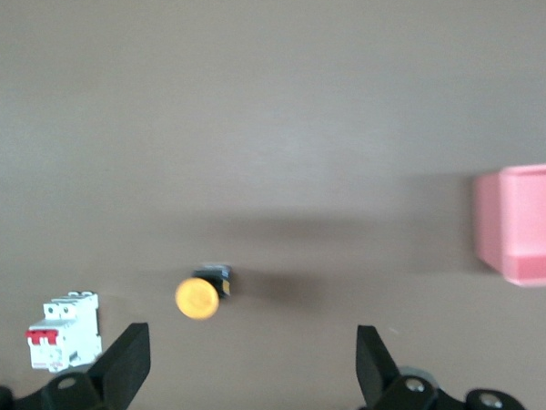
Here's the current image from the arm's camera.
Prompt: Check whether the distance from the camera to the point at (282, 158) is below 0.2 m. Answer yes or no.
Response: No.

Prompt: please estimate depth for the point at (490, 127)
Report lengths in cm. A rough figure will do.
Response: Roughly 38 cm.

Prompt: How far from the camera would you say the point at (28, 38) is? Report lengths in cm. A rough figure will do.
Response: Roughly 41 cm.

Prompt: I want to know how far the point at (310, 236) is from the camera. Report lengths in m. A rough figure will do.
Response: Roughly 0.40 m.

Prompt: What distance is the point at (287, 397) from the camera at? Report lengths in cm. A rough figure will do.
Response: Roughly 41 cm.

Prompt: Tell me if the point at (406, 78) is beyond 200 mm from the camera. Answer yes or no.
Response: Yes.

